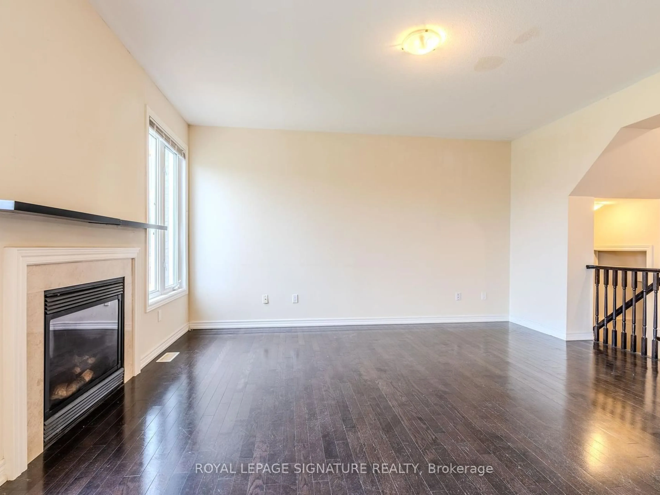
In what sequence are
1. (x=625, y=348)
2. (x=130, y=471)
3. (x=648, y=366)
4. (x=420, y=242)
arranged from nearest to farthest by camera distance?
1. (x=130, y=471)
2. (x=648, y=366)
3. (x=625, y=348)
4. (x=420, y=242)

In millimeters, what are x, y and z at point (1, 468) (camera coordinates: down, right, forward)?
(1068, -1581, 1721)

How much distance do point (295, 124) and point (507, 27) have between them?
9.14 feet

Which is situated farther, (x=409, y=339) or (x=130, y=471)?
(x=409, y=339)

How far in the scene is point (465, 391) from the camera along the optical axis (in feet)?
8.77

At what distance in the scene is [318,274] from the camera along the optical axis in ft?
16.2

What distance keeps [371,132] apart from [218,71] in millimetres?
2338

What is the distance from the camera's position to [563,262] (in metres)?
4.17

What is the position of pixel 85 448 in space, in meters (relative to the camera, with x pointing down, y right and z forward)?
(1.14, -1.39, 2.00)

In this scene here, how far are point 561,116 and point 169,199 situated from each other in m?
5.01

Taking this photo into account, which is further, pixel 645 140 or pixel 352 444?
pixel 645 140

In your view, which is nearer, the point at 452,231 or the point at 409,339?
the point at 409,339

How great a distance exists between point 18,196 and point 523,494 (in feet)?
9.35

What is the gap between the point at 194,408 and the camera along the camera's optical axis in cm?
246

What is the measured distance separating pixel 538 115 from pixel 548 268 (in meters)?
1.96

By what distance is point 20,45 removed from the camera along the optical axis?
5.92ft

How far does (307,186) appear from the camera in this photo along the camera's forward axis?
16.1ft

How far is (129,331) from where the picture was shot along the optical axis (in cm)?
301

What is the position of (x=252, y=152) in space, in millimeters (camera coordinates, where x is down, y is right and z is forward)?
(-1330, -1070, 4824)

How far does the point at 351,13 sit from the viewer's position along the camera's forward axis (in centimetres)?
236

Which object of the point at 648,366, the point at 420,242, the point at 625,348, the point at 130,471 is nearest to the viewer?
the point at 130,471

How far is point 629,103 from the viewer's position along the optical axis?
329 centimetres

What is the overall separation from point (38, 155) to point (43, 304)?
822mm
